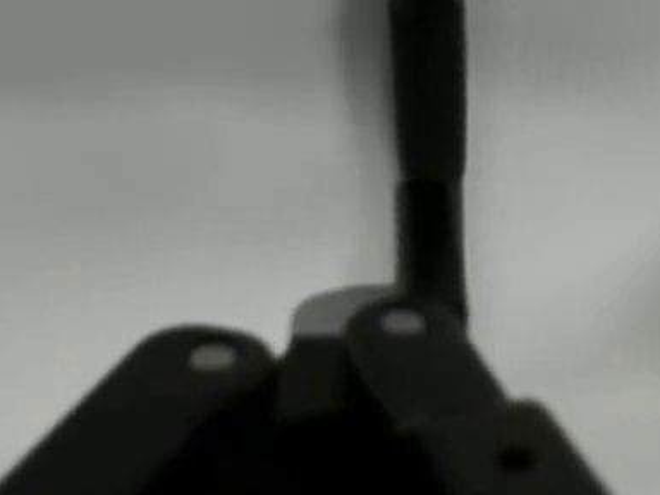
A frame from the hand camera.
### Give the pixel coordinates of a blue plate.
blue plate not found

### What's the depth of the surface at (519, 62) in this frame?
20.5 cm

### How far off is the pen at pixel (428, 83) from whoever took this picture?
20.0 cm

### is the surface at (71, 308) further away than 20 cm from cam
yes

